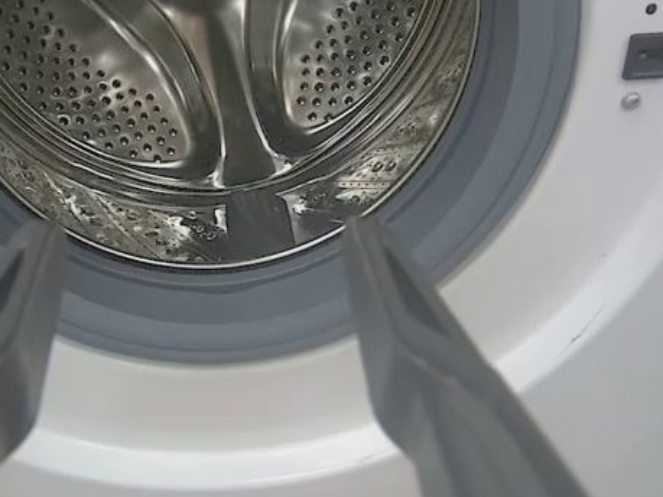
From the viewpoint of this shot, is the spot at (571, 421) under 900 mm away? yes
At what distance from the camera does the spot at (45, 35) appear? Use mm. 678
From the viewpoint of this shot, is the spot at (91, 424) under 890 mm away? yes
what's the real distance the spot at (45, 35) to the spot at (579, 366)
Use mm. 567
Camera-to-spot at (182, 386) range? Use mm. 425
